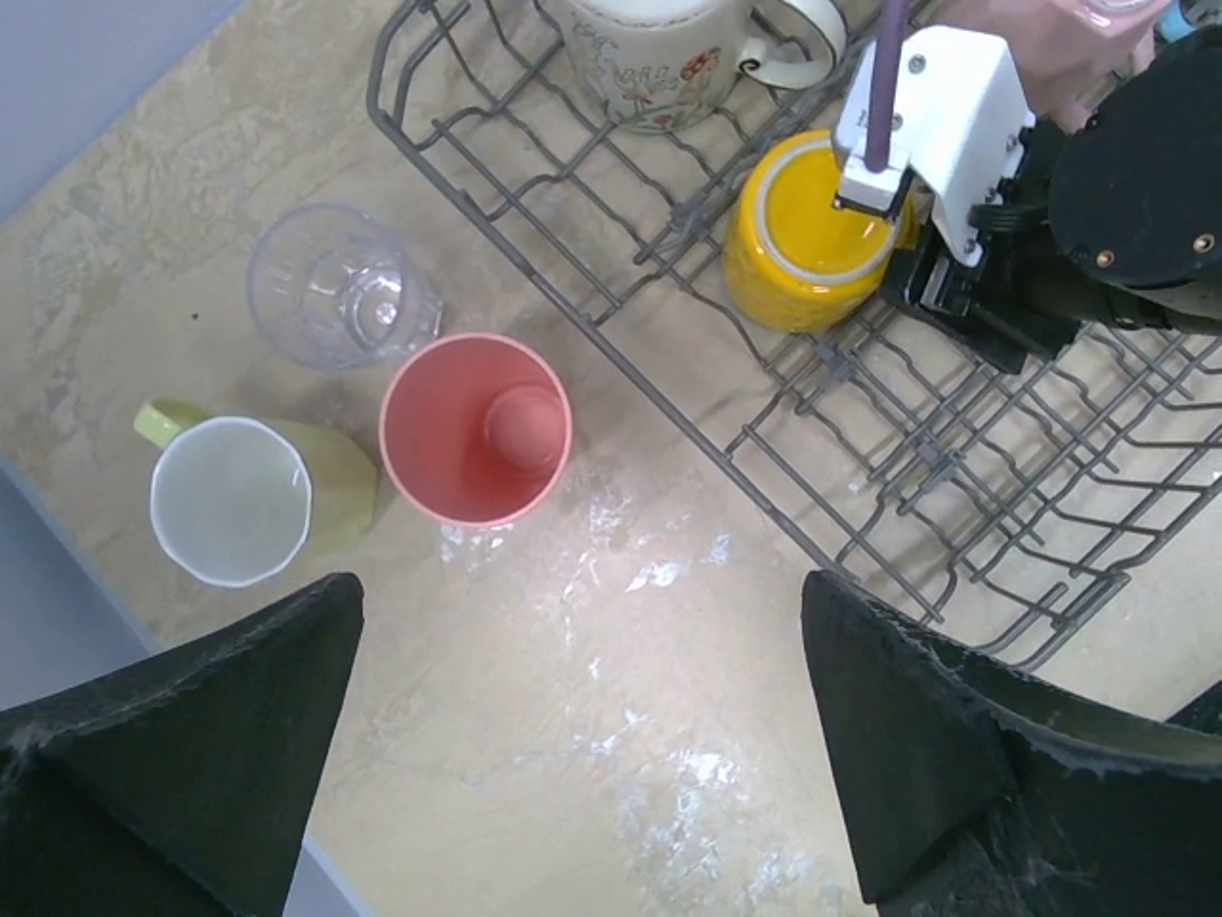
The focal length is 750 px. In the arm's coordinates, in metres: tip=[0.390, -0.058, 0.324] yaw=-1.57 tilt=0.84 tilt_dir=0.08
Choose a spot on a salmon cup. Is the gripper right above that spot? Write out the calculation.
Salmon cup: at (474, 430)
Where the gripper would land: (647, 509)
Gap right in the picture ≈ -0.102 m
Gap up in the picture ≈ 0.047 m
Picture right, in the arm's axes = (cos(yaw), sin(yaw)) = (cos(-1.57), sin(-1.57)) = (0.001, -1.000)
Picture up, in the arm's axes = (-sin(yaw), cos(yaw)) = (1.000, 0.001)
Move = gap right × picture right + gap up × picture up = -0.102 × (0.001, -1.000) + 0.047 × (1.000, 0.001) = (0.047, 0.102) m
Target = tip + move = (0.390, -0.058) + (0.047, 0.102) = (0.437, 0.044) m
Length of the move = √(0.047² + 0.102²) = 0.112 m
Lined up (within 0.02 m)? 0.112 ≥ 0.02, so no
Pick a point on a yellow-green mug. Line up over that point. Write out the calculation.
Yellow-green mug: at (239, 497)
Where the gripper would land: (647, 509)
Gap right in the picture ≈ -0.219 m
Gap up in the picture ≈ 0.009 m
Picture right, in the arm's axes = (cos(yaw), sin(yaw)) = (cos(-1.57), sin(-1.57)) = (0.001, -1.000)
Picture up, in the arm's axes = (-sin(yaw), cos(yaw)) = (1.000, 0.001)
Move = gap right × picture right + gap up × picture up = -0.219 × (0.001, -1.000) + 0.009 × (1.000, 0.001) = (0.009, 0.219) m
Target = tip + move = (0.390, -0.058) + (0.009, 0.219) = (0.399, 0.161) m
Length of the move = √(0.009² + 0.219²) = 0.219 m
Already lined up (within 0.02 m)? 0.219 ≥ 0.02, so no
